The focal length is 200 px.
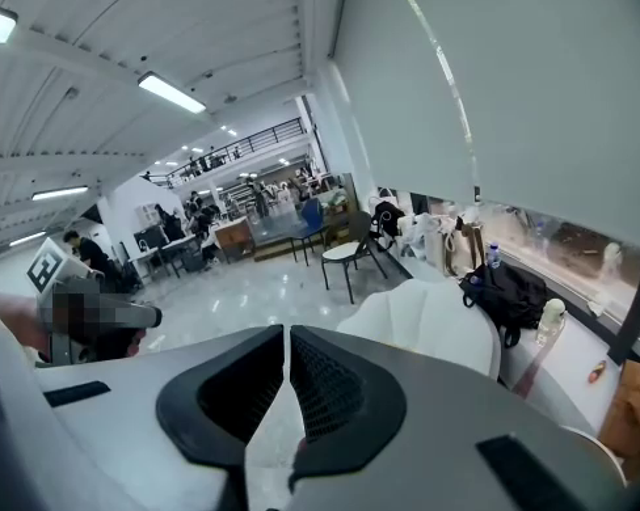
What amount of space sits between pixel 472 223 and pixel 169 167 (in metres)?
5.49

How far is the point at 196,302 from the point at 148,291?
2.06 meters

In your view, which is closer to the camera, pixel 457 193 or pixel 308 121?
pixel 457 193

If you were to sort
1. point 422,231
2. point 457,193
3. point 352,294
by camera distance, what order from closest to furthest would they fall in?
point 457,193
point 422,231
point 352,294

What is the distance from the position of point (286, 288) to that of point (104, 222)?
5.23 metres

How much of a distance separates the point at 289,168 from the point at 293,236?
2.29 metres

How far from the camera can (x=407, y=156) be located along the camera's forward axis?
144.8cm

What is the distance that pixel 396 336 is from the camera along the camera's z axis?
1017mm

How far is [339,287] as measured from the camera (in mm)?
2060

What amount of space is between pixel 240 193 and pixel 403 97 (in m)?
3.71

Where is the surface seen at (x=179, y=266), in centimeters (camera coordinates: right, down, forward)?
(-328.9, 33.7, 397.8)

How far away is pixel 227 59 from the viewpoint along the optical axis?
1.56 metres

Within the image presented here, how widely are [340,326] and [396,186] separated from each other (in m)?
1.45

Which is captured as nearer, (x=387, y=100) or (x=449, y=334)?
(x=449, y=334)

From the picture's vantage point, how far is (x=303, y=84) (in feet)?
9.15

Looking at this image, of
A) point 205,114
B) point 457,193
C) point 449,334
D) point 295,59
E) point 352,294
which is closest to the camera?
point 449,334

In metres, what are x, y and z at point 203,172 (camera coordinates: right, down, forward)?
(-2.597, -1.864, 3.741)

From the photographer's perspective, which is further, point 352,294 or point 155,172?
point 155,172

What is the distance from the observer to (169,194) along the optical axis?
12.521 feet

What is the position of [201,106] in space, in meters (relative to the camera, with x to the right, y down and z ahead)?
(-1.541, -1.987, 1.909)

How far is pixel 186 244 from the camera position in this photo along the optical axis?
146.56 inches

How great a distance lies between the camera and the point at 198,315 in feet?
7.30

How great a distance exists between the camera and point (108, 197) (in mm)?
3202
